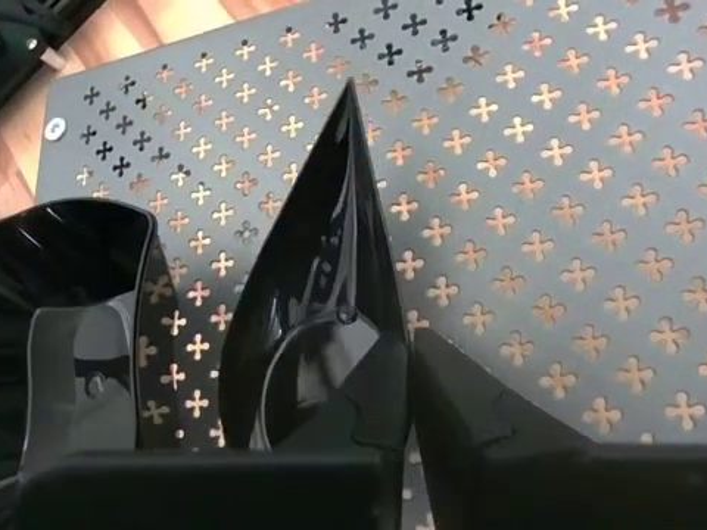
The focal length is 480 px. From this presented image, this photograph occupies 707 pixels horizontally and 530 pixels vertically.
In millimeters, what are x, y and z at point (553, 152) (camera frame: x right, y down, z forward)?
(50, -28, 118)

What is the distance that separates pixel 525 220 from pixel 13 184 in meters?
0.42

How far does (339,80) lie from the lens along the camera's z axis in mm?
144

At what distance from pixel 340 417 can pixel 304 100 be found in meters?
0.11

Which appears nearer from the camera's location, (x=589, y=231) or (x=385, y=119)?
(x=589, y=231)

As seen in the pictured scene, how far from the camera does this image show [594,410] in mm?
100

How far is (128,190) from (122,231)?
4.3 cm

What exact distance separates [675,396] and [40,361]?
0.17m

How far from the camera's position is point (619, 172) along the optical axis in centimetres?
11.1

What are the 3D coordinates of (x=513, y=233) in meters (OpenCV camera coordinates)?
(0.039, -0.008, 0.116)

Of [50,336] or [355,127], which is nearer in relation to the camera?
[355,127]

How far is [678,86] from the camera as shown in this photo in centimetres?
11.2

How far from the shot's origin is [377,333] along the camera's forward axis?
4.24 inches

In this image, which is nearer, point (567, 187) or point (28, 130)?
point (567, 187)

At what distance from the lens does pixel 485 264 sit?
116mm

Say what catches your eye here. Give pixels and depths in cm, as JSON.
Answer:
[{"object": "square plate", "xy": [75, 318], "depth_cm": 15.0}]

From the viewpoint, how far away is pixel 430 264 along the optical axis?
0.395 ft

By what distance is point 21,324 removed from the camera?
152 millimetres
